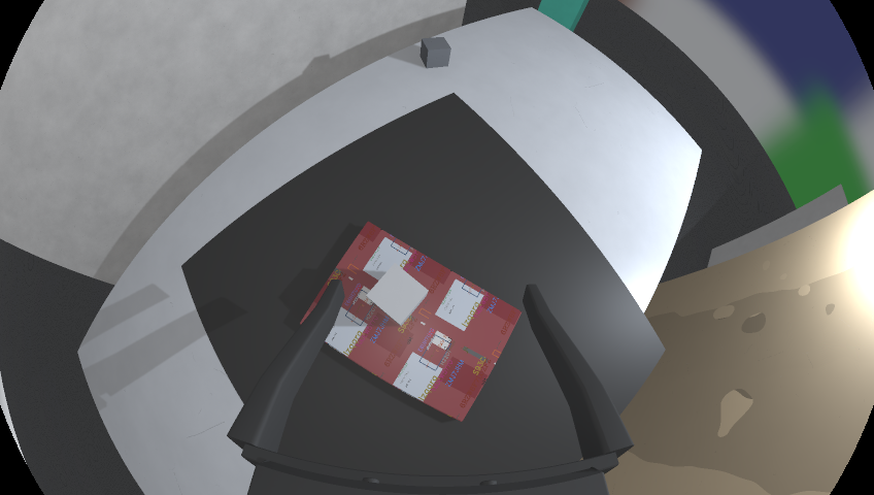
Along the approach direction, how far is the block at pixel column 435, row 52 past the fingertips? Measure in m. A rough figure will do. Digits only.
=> 0.31
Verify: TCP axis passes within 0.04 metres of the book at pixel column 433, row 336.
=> No.
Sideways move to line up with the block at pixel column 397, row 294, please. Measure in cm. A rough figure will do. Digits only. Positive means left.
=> 3
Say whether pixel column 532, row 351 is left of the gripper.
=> No.
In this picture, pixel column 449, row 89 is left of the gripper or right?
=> right
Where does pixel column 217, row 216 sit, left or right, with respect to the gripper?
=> left
